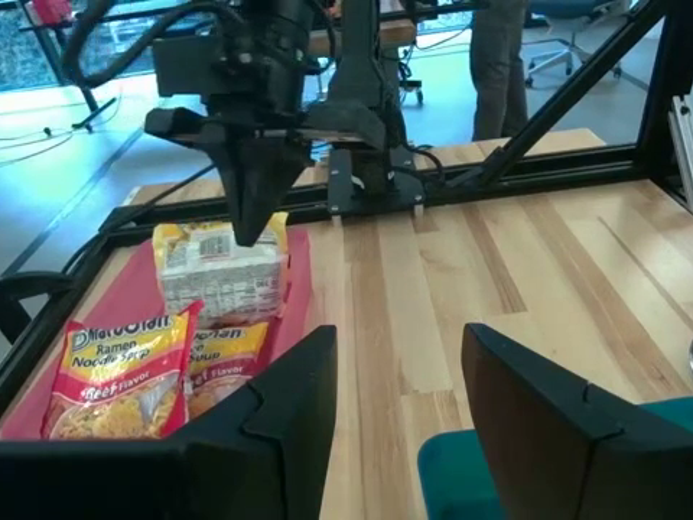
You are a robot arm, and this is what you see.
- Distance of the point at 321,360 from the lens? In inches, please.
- 3.3 in
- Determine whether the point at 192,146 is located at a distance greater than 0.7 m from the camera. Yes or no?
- No
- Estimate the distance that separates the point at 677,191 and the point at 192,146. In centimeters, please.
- 56.1 cm
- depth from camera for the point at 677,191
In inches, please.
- 22.0 in
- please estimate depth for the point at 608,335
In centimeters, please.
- 40.0 cm
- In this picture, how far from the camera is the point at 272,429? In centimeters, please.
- 6.0 cm
